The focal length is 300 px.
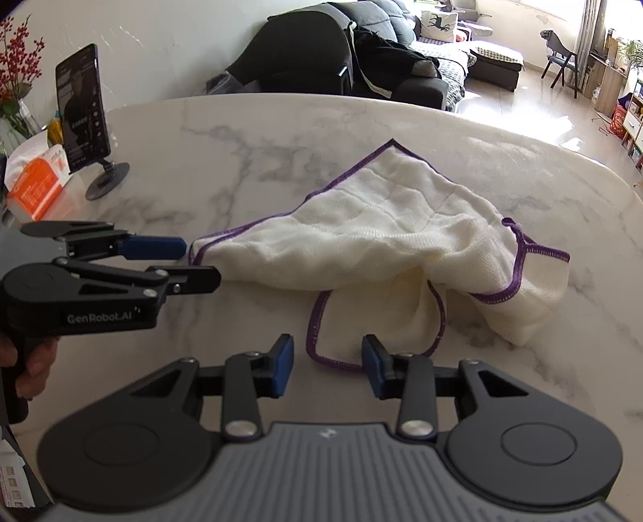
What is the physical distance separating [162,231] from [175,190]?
6.5 cm

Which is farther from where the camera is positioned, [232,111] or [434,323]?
[232,111]

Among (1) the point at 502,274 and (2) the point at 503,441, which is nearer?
(2) the point at 503,441

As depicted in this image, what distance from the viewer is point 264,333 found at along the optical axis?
18.6 centimetres

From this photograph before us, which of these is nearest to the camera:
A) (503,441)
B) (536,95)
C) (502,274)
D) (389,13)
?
(503,441)

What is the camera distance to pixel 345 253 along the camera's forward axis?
0.170m

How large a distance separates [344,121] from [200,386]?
35.2 centimetres

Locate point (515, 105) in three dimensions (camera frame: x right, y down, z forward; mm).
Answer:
(1678, -1487, 2047)

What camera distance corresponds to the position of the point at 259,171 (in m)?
0.295

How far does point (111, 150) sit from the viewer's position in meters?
0.407

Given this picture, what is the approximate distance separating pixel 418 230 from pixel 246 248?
125 mm

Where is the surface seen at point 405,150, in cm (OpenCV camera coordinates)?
(7.8, -12.3, 28.9)

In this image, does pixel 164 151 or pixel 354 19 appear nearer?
pixel 164 151

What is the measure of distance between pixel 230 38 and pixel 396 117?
1.046 metres

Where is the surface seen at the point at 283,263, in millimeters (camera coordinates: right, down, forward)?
(-29, -3, 183)

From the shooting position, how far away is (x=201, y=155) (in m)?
0.334

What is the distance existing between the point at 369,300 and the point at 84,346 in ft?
0.792

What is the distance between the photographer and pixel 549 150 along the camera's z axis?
11.63 inches

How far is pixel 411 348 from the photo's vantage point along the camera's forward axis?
0.565 ft

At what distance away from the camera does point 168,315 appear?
0.201 m

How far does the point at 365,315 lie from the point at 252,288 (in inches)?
3.24

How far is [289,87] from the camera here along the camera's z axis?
1000mm

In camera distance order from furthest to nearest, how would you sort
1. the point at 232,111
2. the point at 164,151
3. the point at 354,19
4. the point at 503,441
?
1. the point at 354,19
2. the point at 232,111
3. the point at 164,151
4. the point at 503,441
